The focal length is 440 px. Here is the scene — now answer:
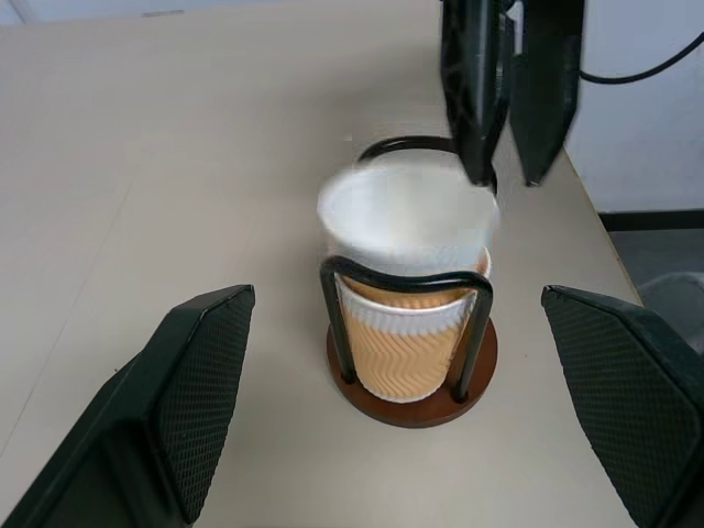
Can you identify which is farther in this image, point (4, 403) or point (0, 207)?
point (0, 207)

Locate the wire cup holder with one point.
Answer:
(413, 400)

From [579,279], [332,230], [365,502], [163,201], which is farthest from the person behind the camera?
[163,201]

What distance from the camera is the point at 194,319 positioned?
0.074m

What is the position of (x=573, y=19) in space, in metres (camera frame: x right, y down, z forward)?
(0.064, -0.072, 0.125)

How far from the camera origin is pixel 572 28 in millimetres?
125

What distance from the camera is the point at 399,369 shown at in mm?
203

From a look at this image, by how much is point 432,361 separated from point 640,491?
13.4cm

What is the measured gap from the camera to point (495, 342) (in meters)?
0.260

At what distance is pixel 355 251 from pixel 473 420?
5.40 inches

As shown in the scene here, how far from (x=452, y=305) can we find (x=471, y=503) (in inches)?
4.64

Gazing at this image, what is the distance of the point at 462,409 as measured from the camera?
238 millimetres

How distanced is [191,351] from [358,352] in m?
0.147

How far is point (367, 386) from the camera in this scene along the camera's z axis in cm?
23.3

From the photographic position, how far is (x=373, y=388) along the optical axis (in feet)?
0.759

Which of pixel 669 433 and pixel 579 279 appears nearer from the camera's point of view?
pixel 669 433

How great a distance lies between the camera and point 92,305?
12.24 inches

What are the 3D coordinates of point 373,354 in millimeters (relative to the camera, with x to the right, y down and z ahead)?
(10, 41, 201)
